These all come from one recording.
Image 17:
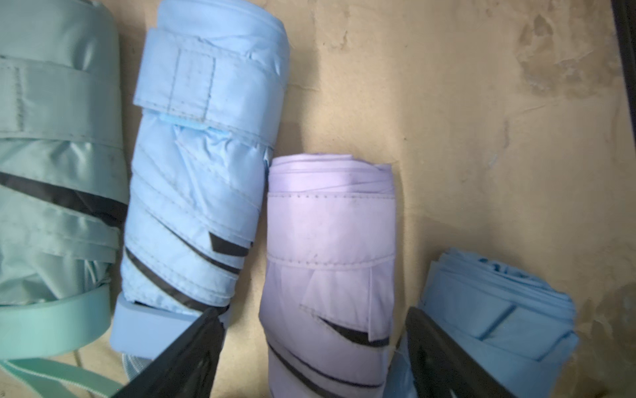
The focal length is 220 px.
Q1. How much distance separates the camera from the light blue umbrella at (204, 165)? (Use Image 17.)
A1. About 3.7 in.

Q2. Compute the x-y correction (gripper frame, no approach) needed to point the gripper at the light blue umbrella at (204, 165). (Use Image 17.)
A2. Left 1.9 in, up 2.2 in.

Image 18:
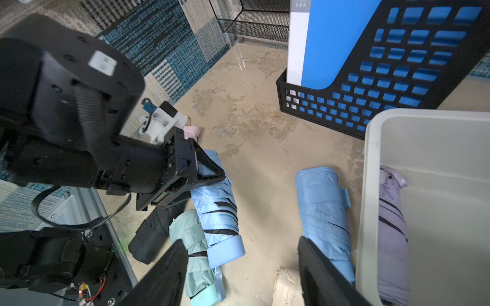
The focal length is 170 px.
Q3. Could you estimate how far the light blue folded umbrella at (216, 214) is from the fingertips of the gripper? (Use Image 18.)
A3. About 5.1 in.

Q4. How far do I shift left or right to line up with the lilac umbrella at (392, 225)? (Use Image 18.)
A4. Right 7.6 in.

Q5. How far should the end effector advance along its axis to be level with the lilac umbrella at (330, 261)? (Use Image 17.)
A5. About 0.4 in.

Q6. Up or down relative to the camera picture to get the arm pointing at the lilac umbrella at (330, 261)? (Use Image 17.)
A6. Up.

